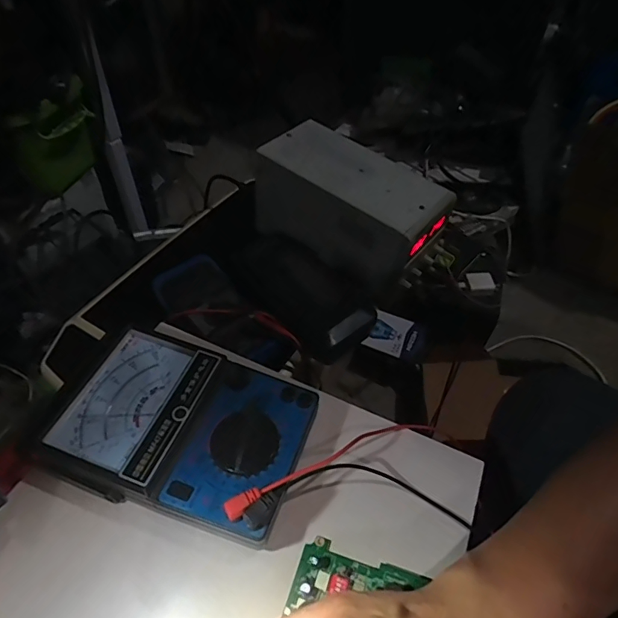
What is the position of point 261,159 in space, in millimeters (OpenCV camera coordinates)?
(-66, -210, 641)

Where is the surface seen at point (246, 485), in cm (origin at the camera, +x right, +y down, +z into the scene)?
(-4.0, 11.2, 29.1)

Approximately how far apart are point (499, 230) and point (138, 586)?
964 millimetres

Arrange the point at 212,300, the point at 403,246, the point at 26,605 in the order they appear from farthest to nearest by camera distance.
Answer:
1. the point at 212,300
2. the point at 403,246
3. the point at 26,605

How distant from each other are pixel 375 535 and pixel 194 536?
12.3 centimetres

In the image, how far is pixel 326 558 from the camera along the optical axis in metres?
0.298

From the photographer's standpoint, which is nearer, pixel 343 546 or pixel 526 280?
pixel 343 546

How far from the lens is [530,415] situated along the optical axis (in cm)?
41.8

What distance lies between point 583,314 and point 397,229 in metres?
0.710

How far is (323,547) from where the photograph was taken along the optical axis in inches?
11.94

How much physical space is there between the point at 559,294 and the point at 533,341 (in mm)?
177

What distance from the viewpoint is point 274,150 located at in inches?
24.97

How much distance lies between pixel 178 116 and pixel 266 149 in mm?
1212

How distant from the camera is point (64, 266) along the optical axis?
833mm

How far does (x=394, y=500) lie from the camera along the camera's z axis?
328mm

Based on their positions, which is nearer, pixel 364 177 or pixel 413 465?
pixel 413 465

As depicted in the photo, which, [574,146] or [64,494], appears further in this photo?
[574,146]

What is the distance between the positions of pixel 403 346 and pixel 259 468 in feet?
2.011

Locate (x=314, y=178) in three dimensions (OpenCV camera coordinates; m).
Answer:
(0.007, -0.173, 0.605)

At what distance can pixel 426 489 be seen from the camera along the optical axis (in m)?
0.333

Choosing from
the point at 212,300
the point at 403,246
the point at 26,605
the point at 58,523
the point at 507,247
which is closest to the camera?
the point at 26,605

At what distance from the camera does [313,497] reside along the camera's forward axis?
32.7cm

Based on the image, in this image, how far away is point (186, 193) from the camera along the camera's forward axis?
137.9 cm
